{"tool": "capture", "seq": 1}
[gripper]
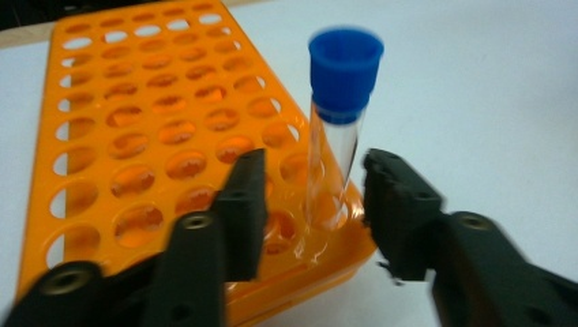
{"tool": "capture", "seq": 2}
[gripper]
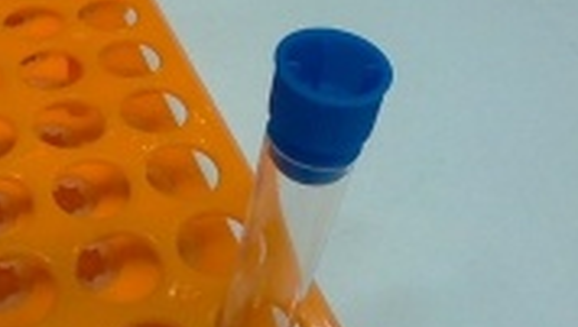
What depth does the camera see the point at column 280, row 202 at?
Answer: 4.5 in
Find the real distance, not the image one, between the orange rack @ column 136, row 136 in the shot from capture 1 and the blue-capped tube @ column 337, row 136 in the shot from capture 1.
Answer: 4.3 in
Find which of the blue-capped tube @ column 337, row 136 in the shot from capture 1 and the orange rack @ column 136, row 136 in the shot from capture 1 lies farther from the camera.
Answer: the orange rack
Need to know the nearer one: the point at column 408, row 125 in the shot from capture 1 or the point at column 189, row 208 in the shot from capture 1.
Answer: the point at column 189, row 208 in the shot from capture 1
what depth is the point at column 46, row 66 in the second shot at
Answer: 7.6 in
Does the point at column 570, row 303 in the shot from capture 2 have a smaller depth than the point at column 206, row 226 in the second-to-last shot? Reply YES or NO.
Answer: NO
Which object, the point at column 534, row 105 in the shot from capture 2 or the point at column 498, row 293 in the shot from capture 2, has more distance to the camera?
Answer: the point at column 534, row 105 in the shot from capture 2
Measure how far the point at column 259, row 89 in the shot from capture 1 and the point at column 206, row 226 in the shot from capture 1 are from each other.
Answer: 4.5 in
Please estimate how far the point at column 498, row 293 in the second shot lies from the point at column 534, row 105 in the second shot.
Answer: 4.2 in
